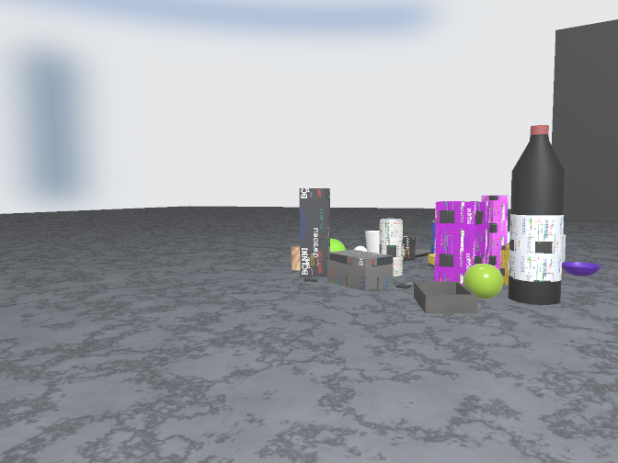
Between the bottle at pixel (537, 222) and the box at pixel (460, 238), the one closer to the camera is the bottle.
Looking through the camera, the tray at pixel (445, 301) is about 72cm away.
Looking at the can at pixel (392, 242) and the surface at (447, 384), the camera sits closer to the surface at (447, 384).
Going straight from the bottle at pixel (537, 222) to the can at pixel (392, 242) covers 34cm.
